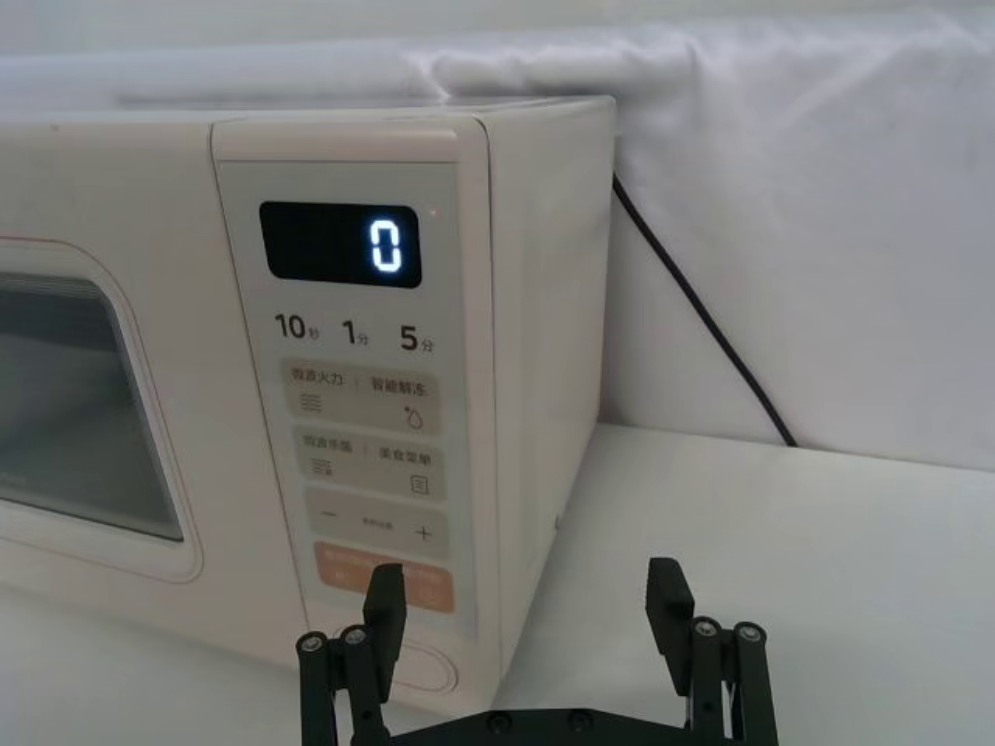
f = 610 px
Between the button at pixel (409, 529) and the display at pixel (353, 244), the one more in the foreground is the display.
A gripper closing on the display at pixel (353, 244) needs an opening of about 1in.
